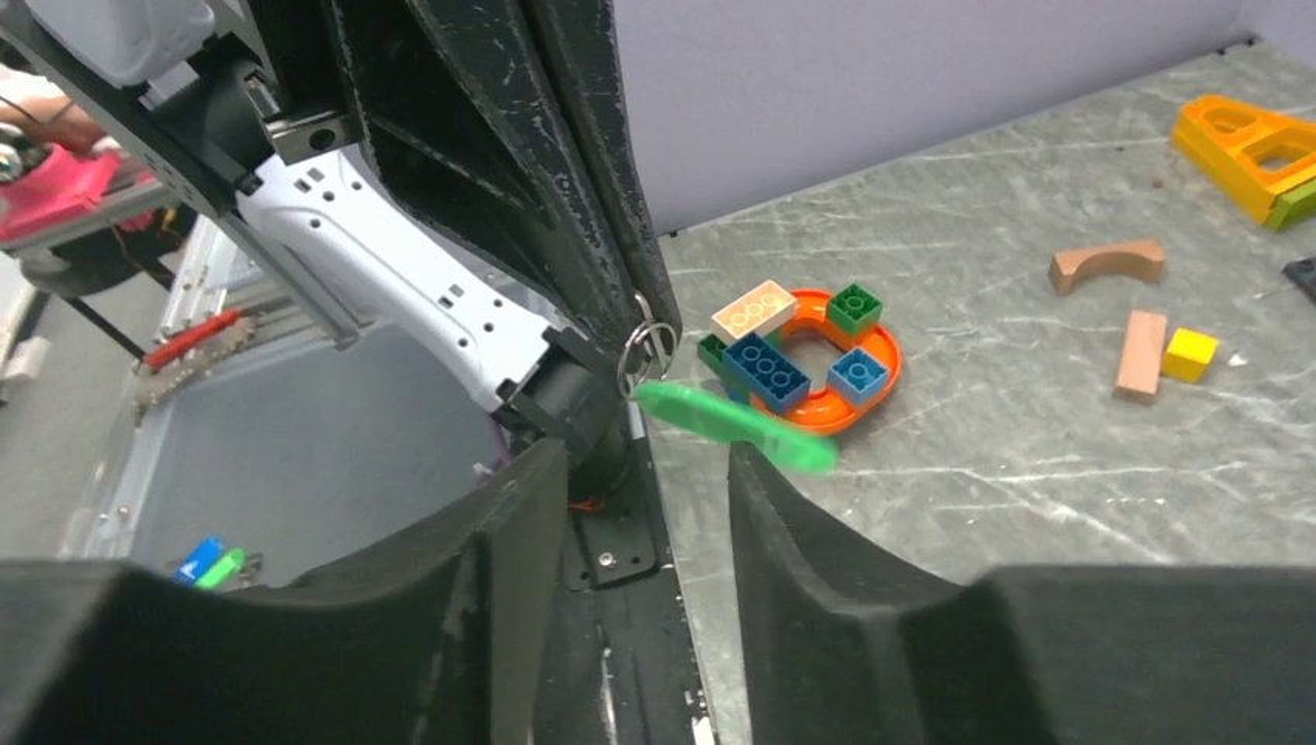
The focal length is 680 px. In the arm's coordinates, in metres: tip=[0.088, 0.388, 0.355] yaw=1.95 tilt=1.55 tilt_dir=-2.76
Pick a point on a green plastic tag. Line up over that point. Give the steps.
Green plastic tag: at (688, 407)
Where the gripper would land: (803, 742)
Offset right in the picture ≈ 0.010 m, after correcting for the viewing angle (in raw pixels, the point is left of the landing spot)
Offset up in the picture ≈ 0.010 m
Picture right, in the arm's axes = (cos(yaw), sin(yaw)) = (cos(1.95), sin(1.95)) = (-0.370, 0.929)
Picture up, in the arm's axes = (-sin(yaw), cos(yaw)) = (-0.929, -0.370)
Move = offset right · picture right + offset up · picture up = 0.010 · (-0.370, 0.929) + 0.010 · (-0.929, -0.370) = (-0.013, 0.006) m
New position = tip + move = (0.088, 0.388) + (-0.013, 0.006) = (0.075, 0.394) m
Length of the move = √((-0.013)² + 0.006²) = 0.014 m
Lined up to begin with (within 0.02 m)? 0.014 < 0.02, so yes
